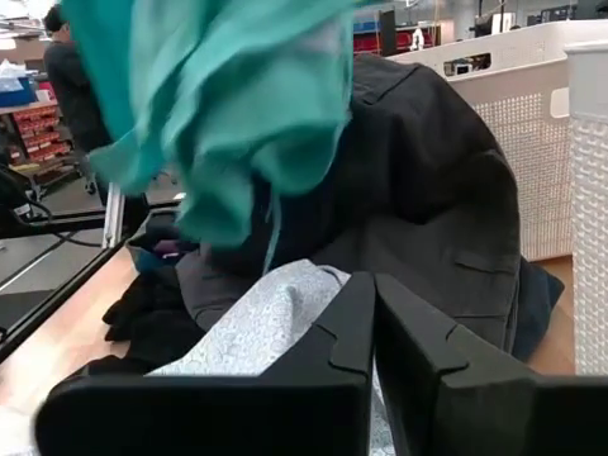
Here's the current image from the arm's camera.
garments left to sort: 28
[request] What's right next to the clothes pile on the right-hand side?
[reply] Pale plastic baskets with perforated sides are next to it.
[request] Let me know the depth of the dark grey garment located at <436, 202>. A rough figure will do.
[reply] About 360 mm.
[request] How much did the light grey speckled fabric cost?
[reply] Can't tell from the photo.
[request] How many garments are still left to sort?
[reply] There are 28 garments left to sort.
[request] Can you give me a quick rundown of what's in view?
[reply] A pile of mostly dark clothes sits on a light wood-look surface, with a blurry teal cloth hanging above it and the black gripper at the bottom. Pale perforated baskets stand on the right. A person in dark clothes and some red bins are in the background on the left.
